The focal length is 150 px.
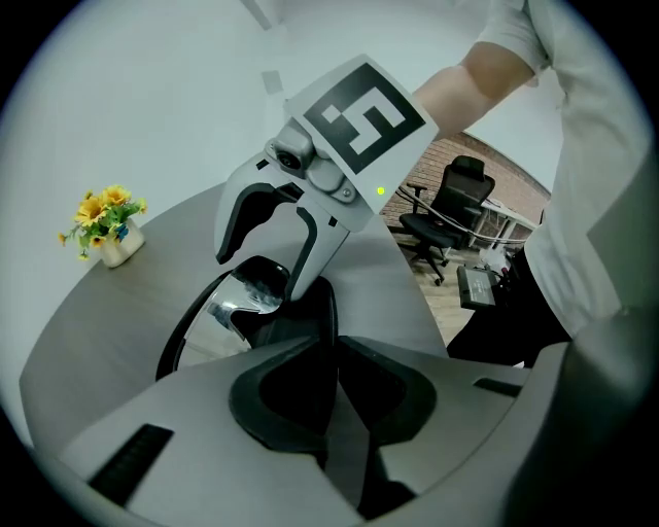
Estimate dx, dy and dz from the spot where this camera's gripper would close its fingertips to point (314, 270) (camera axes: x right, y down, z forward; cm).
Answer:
(-1.8, -4.5, 2.6)

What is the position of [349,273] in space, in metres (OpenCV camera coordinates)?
(0.034, 0.018, 0.223)

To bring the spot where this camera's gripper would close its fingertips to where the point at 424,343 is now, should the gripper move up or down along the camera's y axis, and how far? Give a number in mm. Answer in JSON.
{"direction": "down", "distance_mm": 36}

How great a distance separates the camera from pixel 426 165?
1262 millimetres

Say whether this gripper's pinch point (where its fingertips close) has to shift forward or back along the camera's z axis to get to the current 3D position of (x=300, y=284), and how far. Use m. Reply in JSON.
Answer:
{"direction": "forward", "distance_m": 0.028}

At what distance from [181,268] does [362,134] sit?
12.40 inches

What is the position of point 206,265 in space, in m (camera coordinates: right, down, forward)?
(-0.201, 0.007, 0.223)

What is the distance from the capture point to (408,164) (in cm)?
7.4

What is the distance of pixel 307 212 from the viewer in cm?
12.4

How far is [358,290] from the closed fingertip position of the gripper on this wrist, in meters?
0.095

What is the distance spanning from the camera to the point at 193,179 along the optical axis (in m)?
0.541

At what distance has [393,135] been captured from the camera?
6.9cm

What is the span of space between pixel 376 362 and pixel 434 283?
1539 millimetres

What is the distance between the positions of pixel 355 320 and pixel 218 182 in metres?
0.992

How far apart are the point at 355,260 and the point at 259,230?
0.212 meters

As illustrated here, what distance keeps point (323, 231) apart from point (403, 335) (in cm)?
13.7

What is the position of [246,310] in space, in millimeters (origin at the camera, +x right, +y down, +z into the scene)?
(-69, 43, 123)

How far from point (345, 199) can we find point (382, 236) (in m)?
0.232

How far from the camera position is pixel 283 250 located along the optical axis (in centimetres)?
26.1

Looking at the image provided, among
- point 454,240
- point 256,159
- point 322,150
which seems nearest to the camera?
point 322,150

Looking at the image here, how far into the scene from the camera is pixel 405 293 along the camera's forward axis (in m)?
0.195

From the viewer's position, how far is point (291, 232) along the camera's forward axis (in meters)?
0.313

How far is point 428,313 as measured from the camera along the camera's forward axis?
0.559ft

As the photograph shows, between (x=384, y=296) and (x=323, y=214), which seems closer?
(x=323, y=214)

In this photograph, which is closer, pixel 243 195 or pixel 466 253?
pixel 243 195

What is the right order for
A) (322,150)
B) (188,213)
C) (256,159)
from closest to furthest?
(322,150)
(256,159)
(188,213)
